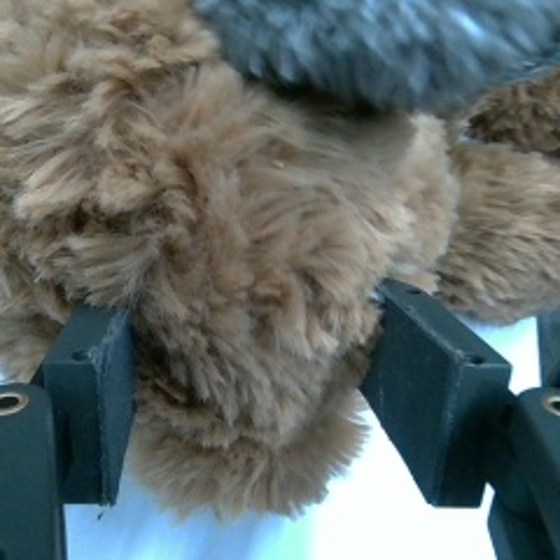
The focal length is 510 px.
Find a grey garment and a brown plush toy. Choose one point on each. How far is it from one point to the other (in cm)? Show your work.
Grey garment: at (418, 54), depth ≈ 7.2 cm
Brown plush toy: at (40, 162), depth ≈ 8.6 cm
Offset in the image plane ≈ 6.0 cm
Depth offset = 8.6 − 7.2 = 1.4 cm
Straight-line distance = √(offset in the image plane² + depth offset²) = √(6.0² + 1.4²) = 6.2 cm
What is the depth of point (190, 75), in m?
0.08
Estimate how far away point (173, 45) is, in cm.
8.2
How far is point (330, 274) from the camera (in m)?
0.09
